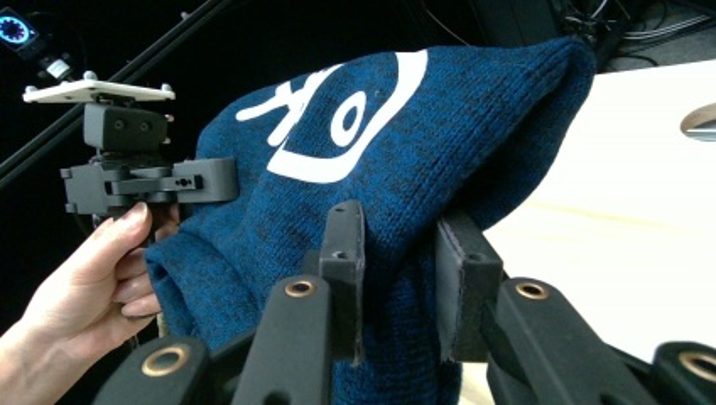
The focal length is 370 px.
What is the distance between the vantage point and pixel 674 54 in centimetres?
131.5

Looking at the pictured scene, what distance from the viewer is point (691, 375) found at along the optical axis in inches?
1.97

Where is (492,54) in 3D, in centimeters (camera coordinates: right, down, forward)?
(3.4, -3.7, 9.2)

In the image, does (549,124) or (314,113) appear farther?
(314,113)

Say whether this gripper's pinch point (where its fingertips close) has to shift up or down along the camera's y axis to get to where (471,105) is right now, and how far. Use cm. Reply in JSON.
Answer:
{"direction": "up", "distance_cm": 2.8}

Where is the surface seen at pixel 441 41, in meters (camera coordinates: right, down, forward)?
(0.335, -0.642, 1.458)

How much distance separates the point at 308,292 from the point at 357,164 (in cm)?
5.0

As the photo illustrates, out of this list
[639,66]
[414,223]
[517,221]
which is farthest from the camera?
[639,66]

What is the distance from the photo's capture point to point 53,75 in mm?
948

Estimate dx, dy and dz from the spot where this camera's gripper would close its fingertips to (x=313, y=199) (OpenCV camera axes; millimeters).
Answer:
(-23, -7, 5)

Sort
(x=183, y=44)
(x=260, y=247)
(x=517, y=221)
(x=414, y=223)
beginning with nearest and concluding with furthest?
(x=414, y=223) → (x=260, y=247) → (x=517, y=221) → (x=183, y=44)

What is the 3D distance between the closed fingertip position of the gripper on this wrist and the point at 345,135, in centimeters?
3.2

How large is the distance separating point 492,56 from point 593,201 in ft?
0.910

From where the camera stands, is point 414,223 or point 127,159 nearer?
point 414,223

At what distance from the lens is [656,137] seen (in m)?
0.317

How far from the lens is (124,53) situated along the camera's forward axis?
1062 mm

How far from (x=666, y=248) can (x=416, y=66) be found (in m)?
0.254

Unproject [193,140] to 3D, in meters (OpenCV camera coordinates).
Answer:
(-0.512, -0.192, 1.142)

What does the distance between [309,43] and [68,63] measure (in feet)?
2.327

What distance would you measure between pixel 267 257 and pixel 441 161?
0.216ft

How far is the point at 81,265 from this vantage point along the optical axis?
226mm

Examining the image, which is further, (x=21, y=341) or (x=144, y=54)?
(x=144, y=54)

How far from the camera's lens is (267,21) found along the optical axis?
122.1 centimetres

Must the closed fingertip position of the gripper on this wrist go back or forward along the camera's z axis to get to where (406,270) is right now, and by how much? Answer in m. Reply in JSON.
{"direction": "back", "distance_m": 0.023}

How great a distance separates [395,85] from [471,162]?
0.134 feet

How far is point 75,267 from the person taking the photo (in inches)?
8.93

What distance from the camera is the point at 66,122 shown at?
3.031 ft
